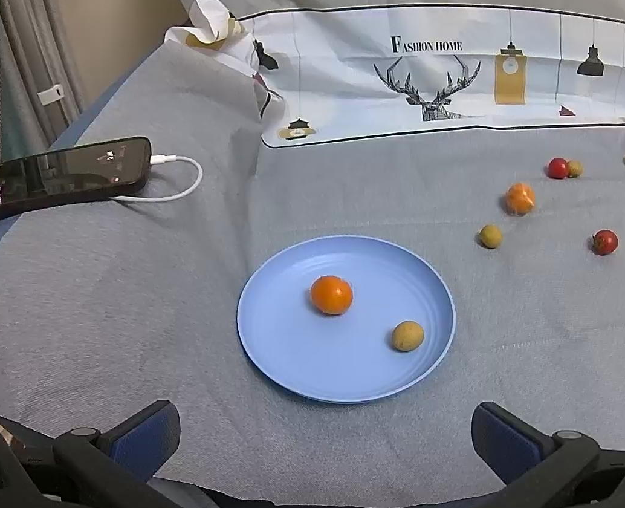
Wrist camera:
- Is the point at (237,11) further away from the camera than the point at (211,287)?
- Yep
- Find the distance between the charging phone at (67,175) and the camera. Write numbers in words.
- Thirty-five centimetres
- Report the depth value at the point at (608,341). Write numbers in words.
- Thirty-nine centimetres
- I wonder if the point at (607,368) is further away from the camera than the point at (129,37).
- Nope
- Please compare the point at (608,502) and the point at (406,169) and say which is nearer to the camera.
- The point at (608,502)
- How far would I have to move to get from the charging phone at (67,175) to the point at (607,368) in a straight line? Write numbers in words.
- Fifty-four centimetres
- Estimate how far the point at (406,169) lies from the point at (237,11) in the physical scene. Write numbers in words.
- Forty centimetres
